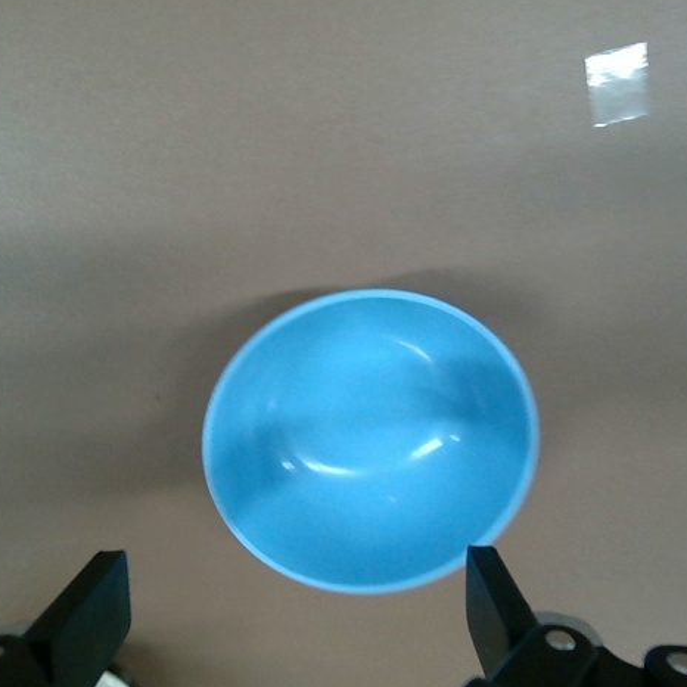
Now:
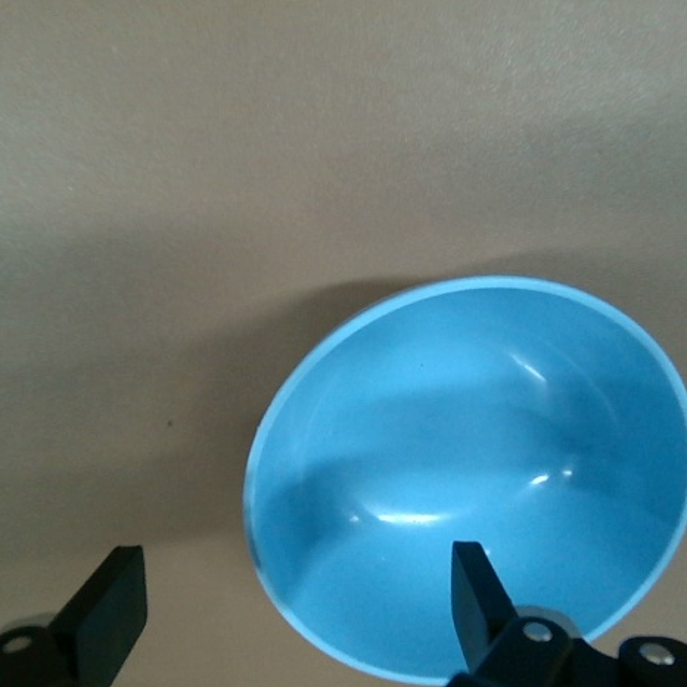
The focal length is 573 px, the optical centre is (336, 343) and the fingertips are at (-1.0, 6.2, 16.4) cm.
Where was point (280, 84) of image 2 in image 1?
[239, 145]
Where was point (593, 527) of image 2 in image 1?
[477, 473]
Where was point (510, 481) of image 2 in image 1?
[414, 440]
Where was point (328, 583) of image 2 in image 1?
[268, 513]
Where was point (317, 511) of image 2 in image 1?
[262, 461]
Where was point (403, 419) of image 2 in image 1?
[331, 392]
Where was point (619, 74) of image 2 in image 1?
[494, 137]
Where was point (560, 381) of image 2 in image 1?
[448, 365]
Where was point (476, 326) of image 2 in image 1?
[382, 323]
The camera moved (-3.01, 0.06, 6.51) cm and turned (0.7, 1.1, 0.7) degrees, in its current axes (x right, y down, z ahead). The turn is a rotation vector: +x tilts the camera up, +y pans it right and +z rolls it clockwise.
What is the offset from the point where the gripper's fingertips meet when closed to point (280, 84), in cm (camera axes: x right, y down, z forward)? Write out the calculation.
In image 1: (239, 145)
Lens distortion: small
Without the rotation = (239, 145) rotated by (-0.7, -1.1, -0.7) degrees = (226, 153)
Disparity in y = 153 − 84 = 69 px
Pixels from centre = 153 − 343 = -190 px
Depth = (focal length × move down − pixels from centre × move ahead) ÷ disparity = (573 × 0.06 − (-190) × 6.51) ÷ 69 = (34.38 − (-1236.9)) ÷ 69 = 1271.28 ÷ 69 = 18.4 cm
Right of the camera = (x − centre x) × depth ÷ focal length = (280 − 336) × 18.4 ÷ 573 = -1.8 cm
Down from the camera = (y − centre y) × depth ÷ focal length = (84 − 343) × 18.4 ÷ 573 = -8.3 cm
From the fingertips = (right, down, depth) − fingertips = (-1.8, -8.3, 18.4) − (-1.0, 6.2, 16.4) = (-0.8, -14.5, 2.0) cm
Would closing now pinch that exact spot? no
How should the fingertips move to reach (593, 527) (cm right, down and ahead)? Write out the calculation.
In image 1: (477, 473)
Lens distortion: small
Without the rotation = (477, 473) rotated by (-0.7, -1.1, -0.7) degrees = (467, 478)
Disparity in x = 467 − 593 = -126 px
Pixels from centre = 467 − 336 = 131 px
Depth = (focal length × move right − pixels from centre × move ahead) ÷ disparity = (573 × (-3.01) − 131 × 6.51) ÷ (-126) = (-1724.73 − 852.81) ÷ (-126) = -2577.54 ÷ (-126) = 20.5 cm
Right of the camera = (x − centre x) × depth ÷ focal length = (593 − 336) × 20.5 ÷ 573 = 9.2 cm
Down from the camera = (y − centre y) × depth ÷ focal length = (527 − 343) × 20.5 ÷ 573 = 6.6 cm
From the fingertips = (right, down, depth) − fingertips = (9.2, 6.6, 20.5) − (-1.0, 6.2, 16.4) = (10.2, 0.4, 4.1) cm
Would closing now pinch that exact spot? no
